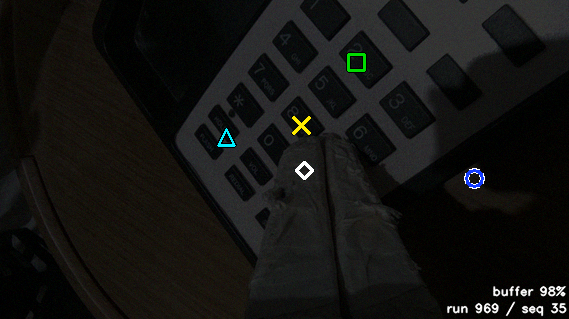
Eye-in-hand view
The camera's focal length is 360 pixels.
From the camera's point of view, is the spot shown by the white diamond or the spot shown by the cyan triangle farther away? the spot shown by the cyan triangle
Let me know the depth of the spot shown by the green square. 4.3 in
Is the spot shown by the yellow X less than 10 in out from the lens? yep
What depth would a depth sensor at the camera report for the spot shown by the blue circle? 5.4 in
